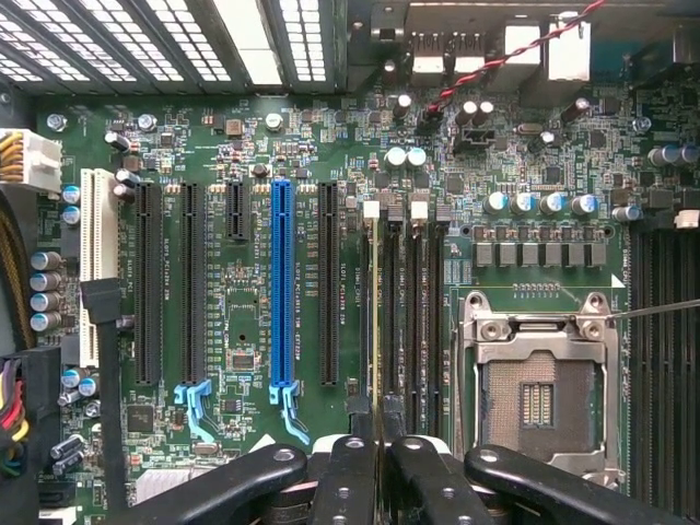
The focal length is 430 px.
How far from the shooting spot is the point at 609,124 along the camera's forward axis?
0.200 meters

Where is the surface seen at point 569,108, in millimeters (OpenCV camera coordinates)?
(100, -73, 194)

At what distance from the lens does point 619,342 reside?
0.199 meters

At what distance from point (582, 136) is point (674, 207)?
0.053 m

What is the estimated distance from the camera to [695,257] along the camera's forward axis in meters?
0.198

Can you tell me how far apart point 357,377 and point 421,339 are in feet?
0.113

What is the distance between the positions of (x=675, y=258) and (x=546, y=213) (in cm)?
6.4

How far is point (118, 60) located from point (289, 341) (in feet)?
0.437

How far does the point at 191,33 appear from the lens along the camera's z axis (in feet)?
0.488

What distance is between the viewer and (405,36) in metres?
0.182

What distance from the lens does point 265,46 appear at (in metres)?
0.159

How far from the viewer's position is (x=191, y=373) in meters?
0.191

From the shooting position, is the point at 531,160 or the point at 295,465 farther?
the point at 531,160

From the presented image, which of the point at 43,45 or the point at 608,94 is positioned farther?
the point at 608,94

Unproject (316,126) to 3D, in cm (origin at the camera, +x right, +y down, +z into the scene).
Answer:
(-1.5, -6.6, 20.0)

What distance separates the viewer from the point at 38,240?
19.8 cm

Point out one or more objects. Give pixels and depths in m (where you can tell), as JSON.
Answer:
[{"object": "open processor socket", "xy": [538, 388], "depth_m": 0.196}, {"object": "ram", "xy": [375, 317]}, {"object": "green motherboard", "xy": [242, 295], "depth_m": 0.199}]

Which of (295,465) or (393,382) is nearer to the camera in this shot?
(295,465)
